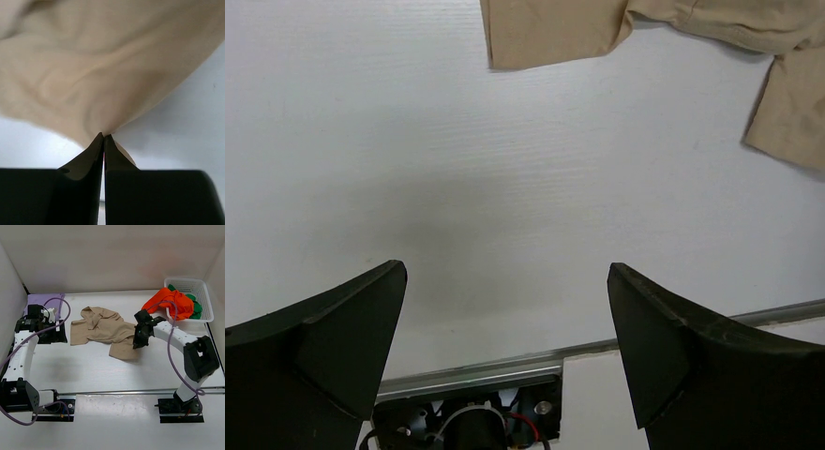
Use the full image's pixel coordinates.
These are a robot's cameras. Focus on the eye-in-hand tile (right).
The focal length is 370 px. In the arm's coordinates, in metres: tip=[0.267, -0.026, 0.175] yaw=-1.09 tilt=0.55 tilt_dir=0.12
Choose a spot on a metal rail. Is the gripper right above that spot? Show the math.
Metal rail: at (506, 361)
Going straight down, the gripper lands at: (470, 176)
Gap right in the image ≈ 0.028 m
Gap up in the image ≈ -0.199 m
Image right, in the arm's axes = (cos(yaw), sin(yaw)) = (cos(-1.09), sin(-1.09)) = (0.462, -0.887)
Image up, in the arm's axes = (-sin(yaw), cos(yaw)) = (0.887, 0.462)
Move = gap right × image right + gap up × image up = 0.028 × (0.462, -0.887) + (-0.199) × (0.887, 0.462) = (-0.164, -0.117) m
Target = tip + move = (0.267, -0.026) + (-0.164, -0.117) = (0.103, -0.143) m
Distance to move = √((-0.164)² + (-0.117)²) = 0.201 m
Lined up (within 0.02 m)? 0.201 ≥ 0.02, so no
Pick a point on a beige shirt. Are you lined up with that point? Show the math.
Beige shirt: at (553, 28)
Going straight down, the gripper lands at: (470, 176)
Gap right in the image ≈ 0.064 m
Gap up in the image ≈ 0.108 m
Image right, in the arm's axes = (cos(yaw), sin(yaw)) = (cos(-1.09), sin(-1.09)) = (0.462, -0.887)
Image up, in the arm's axes = (-sin(yaw), cos(yaw)) = (0.887, 0.462)
Move = gap right × image right + gap up × image up = 0.064 × (0.462, -0.887) + 0.108 × (0.887, 0.462) = (0.125, -0.007) m
Target = tip + move = (0.267, -0.026) + (0.125, -0.007) = (0.392, -0.033) m
Distance to move = √(0.125² + (-0.007)²) = 0.125 m
Lined up (within 0.02 m)? 0.125 ≥ 0.02, so no
